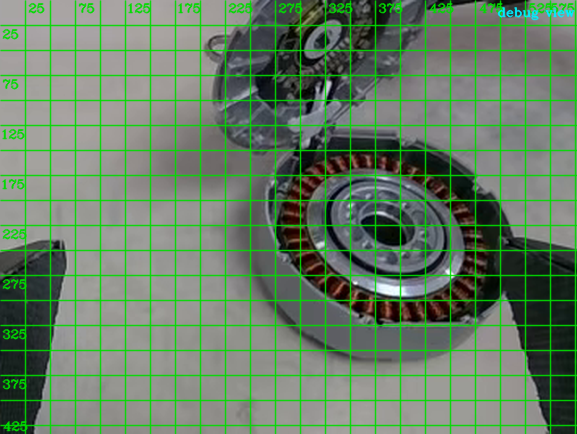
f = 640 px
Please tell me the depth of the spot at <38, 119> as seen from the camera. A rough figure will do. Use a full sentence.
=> The picture puts the spot at <38, 119> at a depth of 27 centimeters.
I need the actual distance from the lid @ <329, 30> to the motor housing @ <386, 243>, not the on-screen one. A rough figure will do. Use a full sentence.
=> distance from the lid @ <329, 30> to the motor housing @ <386, 243> is roughly 8 centimeters
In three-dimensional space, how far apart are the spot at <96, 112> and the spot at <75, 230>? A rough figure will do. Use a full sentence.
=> The straight-line distance between the spot at <96, 112> and the spot at <75, 230> is 6 centimeters.
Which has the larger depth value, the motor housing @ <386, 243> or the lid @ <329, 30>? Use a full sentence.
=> Comparing the lid @ <329, 30> and the motor housing @ <386, 243>, the more distant object is the motor housing.
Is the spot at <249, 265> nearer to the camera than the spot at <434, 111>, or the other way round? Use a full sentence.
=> Out of the spot at <434, 111> and the spot at <249, 265>, closest to the camera is the spot at <249, 265>.
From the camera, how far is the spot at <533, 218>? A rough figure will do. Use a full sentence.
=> The camera sees the spot at <533, 218> at a depth of 29 centimeters.
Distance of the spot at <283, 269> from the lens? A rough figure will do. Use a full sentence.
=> Looking through the camera, the spot at <283, 269> is about 22 centimeters away.
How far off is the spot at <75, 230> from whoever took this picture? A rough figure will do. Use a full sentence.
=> From the viewpoint of this photo, the spot at <75, 230> is 24 centimeters away.
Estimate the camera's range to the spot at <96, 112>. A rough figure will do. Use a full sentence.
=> The z-distance from the camera to the spot at <96, 112> is 28 centimeters.
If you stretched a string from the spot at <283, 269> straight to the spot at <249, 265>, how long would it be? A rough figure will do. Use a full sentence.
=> Measured in 3D, the distance from the spot at <283, 269> to the spot at <249, 265> is 3 centimeters.
